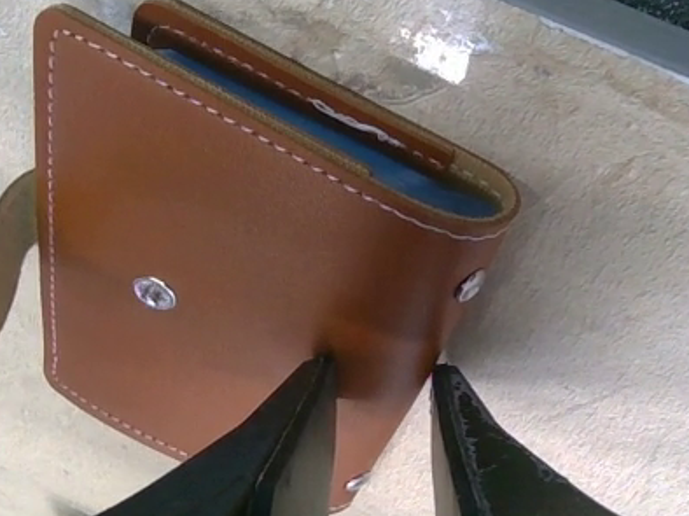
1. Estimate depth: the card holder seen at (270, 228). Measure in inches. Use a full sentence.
The card holder seen at (270, 228) has a depth from the camera of 5 in.
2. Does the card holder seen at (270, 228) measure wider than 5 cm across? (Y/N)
Y.
